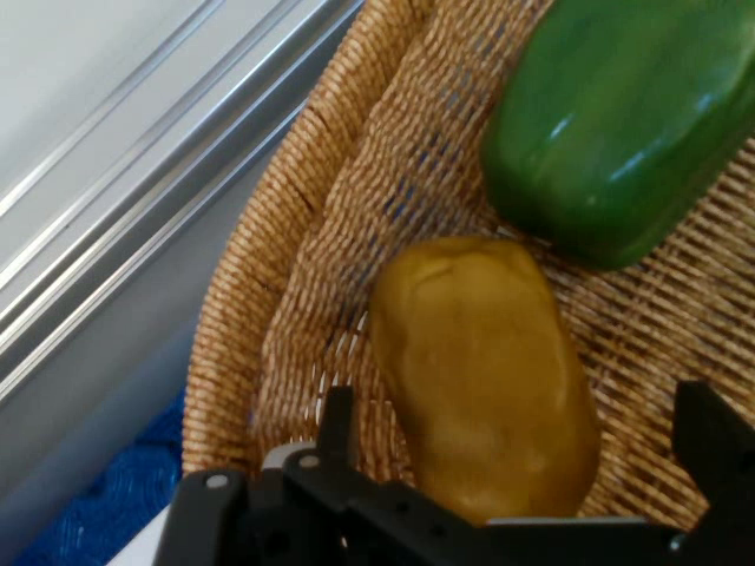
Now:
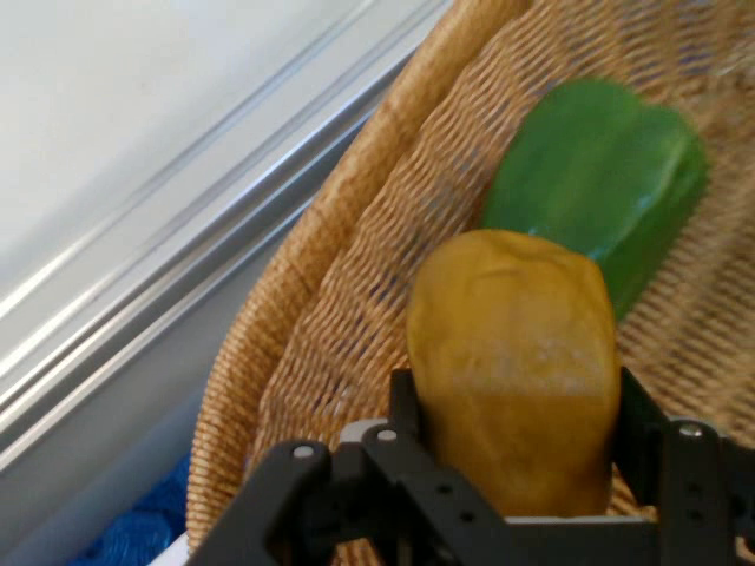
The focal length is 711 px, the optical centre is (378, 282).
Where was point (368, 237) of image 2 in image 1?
[379, 141]
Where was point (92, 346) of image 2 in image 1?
[68, 281]
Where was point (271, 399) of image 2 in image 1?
[276, 340]
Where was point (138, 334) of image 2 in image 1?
[119, 264]
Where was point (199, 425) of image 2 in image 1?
[191, 379]
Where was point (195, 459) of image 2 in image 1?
[189, 421]
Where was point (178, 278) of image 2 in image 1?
[158, 200]
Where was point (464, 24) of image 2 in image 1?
out of view
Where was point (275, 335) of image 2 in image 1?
[275, 265]
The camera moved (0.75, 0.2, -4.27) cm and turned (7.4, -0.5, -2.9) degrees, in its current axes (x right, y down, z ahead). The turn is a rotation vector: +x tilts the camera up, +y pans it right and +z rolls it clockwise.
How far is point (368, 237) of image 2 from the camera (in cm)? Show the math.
In image 1: (379, 141)
Lens distortion: small
Without the rotation = (379, 141) rotated by (-7.4, 0.5, 2.9) degrees = (390, 235)
Disparity in x = 390 - 368 = 22 px
Pixels from centre = 390 - 378 = 12 px
Depth = (focal length * move right - pixels from centre * move ahead) / disparity = (711 * 0.75 - 12 * (-4.27)) / 22 = (533.25 - (-51.24)) / 22 = 584.49 / 22 = 26.6 cm
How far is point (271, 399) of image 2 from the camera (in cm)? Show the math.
In image 1: (276, 340)
Lens distortion: small
Without the rotation = (276, 340) rotated by (-7.4, 0.5, 2.9) degrees = (275, 429)
Disparity in y = 429 - 399 = 30 px
Pixels from centre = 429 - 282 = 147 px
Depth = (focal length * move down - pixels from centre * move ahead) / disparity = (711 * 0.2 - 147 * (-4.27)) / 30 = (142.2 - (-627.69)) / 30 = 769.89 / 30 = 25.7 cm
